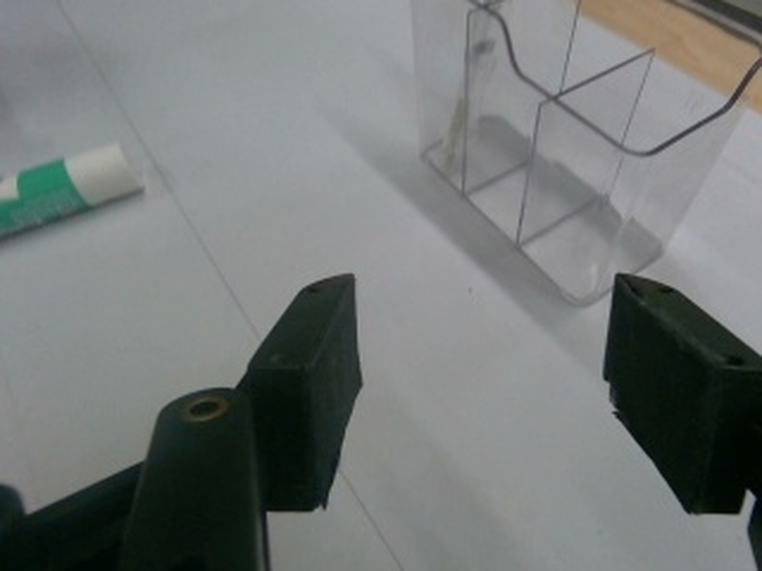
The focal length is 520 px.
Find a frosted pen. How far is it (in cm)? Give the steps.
Location: (67, 184)
Endpoints: (21, 171), (39, 225)
Apparent size = sqrt((39 - 21)^2 + (225 - 171)^2) = 57 px
Physical size: about 2.6 cm
Distance = focal length * physical size / apparent size = 520 * 2.6 / 57 = 23.7 cm
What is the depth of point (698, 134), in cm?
16.2
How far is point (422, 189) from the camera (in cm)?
26.7
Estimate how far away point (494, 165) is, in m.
0.222
